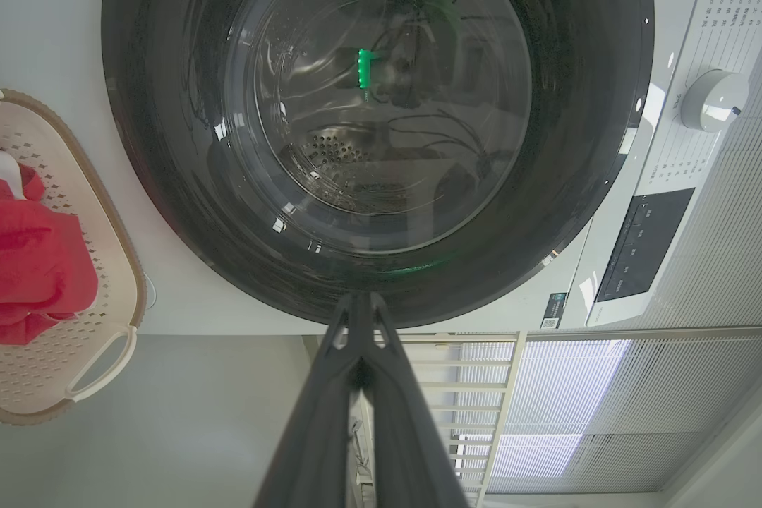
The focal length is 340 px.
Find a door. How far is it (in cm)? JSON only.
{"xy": [168, 212], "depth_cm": 37.0}
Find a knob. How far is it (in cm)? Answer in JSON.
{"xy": [712, 99], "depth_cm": 31.2}
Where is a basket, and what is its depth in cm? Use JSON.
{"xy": [120, 240], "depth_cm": 43.0}
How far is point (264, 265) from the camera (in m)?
0.41
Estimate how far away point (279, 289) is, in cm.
41.8
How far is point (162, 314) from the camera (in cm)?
51.3
